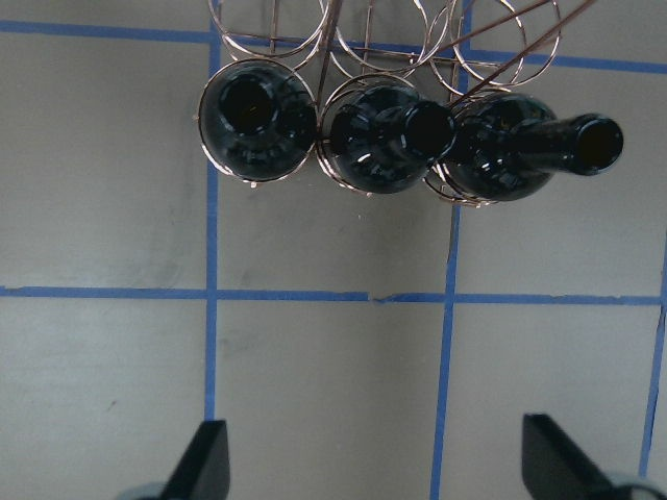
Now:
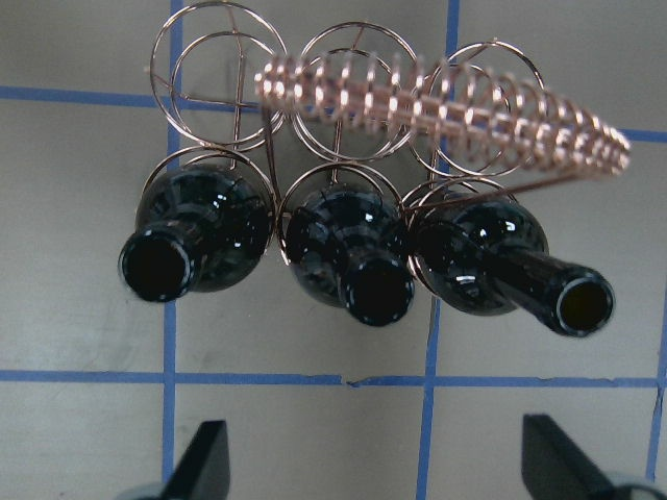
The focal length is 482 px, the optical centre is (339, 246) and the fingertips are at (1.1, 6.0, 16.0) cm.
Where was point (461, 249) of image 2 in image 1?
[486, 138]
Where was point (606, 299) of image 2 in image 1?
[615, 136]
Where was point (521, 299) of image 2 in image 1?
[544, 159]
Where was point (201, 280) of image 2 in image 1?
[257, 165]
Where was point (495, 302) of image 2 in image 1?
[519, 179]
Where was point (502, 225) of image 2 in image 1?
[521, 110]
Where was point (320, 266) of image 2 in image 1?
[366, 149]
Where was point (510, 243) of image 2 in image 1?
[528, 122]
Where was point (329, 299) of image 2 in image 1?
[371, 184]
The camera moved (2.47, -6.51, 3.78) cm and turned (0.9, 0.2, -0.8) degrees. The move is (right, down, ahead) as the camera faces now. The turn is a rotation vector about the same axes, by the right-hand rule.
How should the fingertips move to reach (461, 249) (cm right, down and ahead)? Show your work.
Same point in image 1: (486, 138)
Lens distortion: small
Corrected for the turn = (486, 138) rotated by (-0.9, -0.2, 0.8) degrees = (485, 148)
Shift in y = 148 - 249 = -101 px
Pixels from centre = 148 - 246 = -98 px
Depth = (focal length * move down - pixels from centre * move ahead) / shift = (482 * (-6.51) - (-98) * 3.78) / (-101) = (-3137.82 - (-370.44)) / (-101) = -2767.38 / (-101) = 27.4 cm
Right of the camera = (x - centre x) * depth / focal length = (461 - 339) * 27.4 / 482 = 6.9 cm
Down from the camera = (y - centre y) * depth / focal length = (249 - 246) * 27.4 / 482 = 0.2 cm
From the fingertips = (right, down, depth) - fingertips = (6.9, 0.2, 27.4) - (1.1, 6.0, 16.0) = (5.8, -5.8, 11.4) cm
Between the fingers? no
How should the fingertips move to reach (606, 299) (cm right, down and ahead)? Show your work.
Same point in image 1: (615, 136)
Lens distortion: small
Corrected for the turn = (615, 136) rotated by (-0.9, -0.2, 0.8) degrees = (613, 148)
Shift in y = 148 - 299 = -151 px
Pixels from centre = 148 - 246 = -98 px
Depth = (focal length * move down - pixels from centre * move ahead) / shift = (482 * (-6.51) - (-98) * 3.78) / (-151) = (-3137.82 - (-370.44)) / (-151) = -2767.38 / (-151) = 18.3 cm
Right of the camera = (x - centre x) * depth / focal length = (606 - 339) * 18.3 / 482 = 10.1 cm
Down from the camera = (y - centre y) * depth / focal length = (299 - 246) * 18.3 / 482 = 2.0 cm
From the fingertips = (right, down, depth) - fingertips = (10.1, 2.0, 18.3) - (1.1, 6.0, 16.0) = (9.0, -4.0, 2.3) cm
Between the fingers? no
